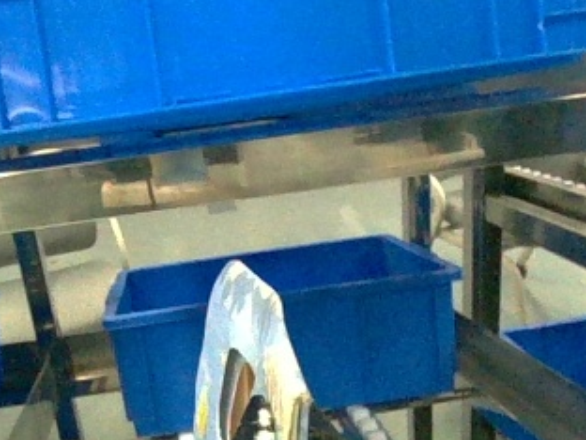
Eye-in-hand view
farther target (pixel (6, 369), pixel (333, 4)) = Pixel (6, 369).
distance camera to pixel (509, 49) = 18.3 inches.
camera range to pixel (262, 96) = 16.7 inches.
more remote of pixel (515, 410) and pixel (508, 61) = Pixel (515, 410).
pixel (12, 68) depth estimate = 16.8 inches.
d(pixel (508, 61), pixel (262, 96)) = 5.9 inches.
